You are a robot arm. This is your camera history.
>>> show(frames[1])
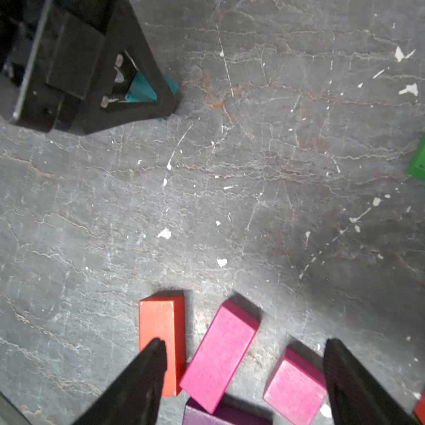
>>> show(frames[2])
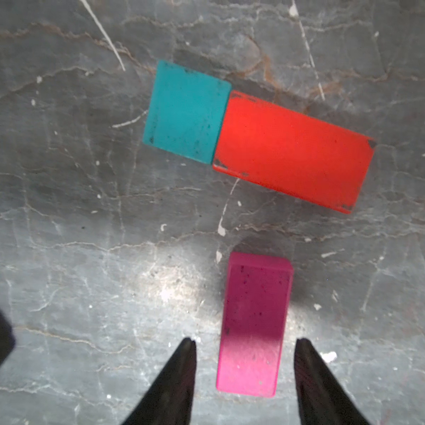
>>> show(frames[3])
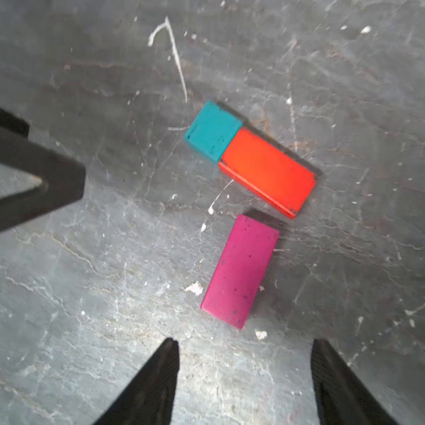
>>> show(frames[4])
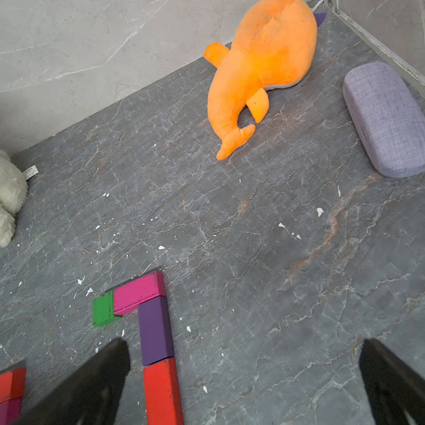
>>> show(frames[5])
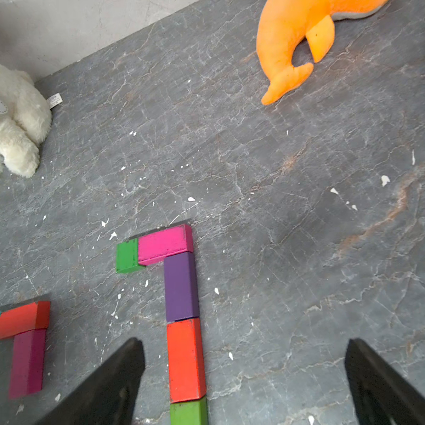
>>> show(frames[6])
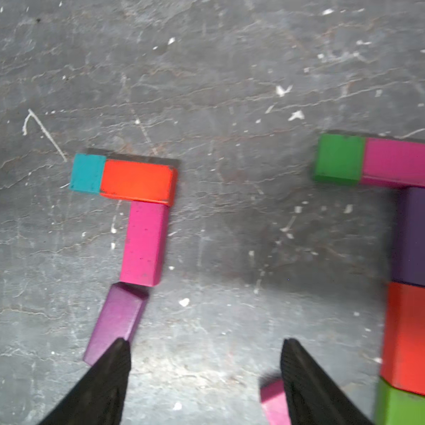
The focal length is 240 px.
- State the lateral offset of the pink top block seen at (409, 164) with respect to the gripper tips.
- right 13.6 centimeters
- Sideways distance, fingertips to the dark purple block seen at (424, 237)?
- right 14.1 centimeters
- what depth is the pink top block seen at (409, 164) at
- 16.3 centimeters
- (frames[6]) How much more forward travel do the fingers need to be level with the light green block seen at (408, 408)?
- 2.1 centimeters
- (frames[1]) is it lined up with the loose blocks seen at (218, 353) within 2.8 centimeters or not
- no
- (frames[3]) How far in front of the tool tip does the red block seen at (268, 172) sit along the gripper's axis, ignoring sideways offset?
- 8.5 centimeters
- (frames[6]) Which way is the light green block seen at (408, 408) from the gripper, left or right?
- right
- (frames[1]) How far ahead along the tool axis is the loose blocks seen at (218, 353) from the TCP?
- 4.0 centimeters
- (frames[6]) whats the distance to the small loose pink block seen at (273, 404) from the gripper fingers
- 10.5 centimeters
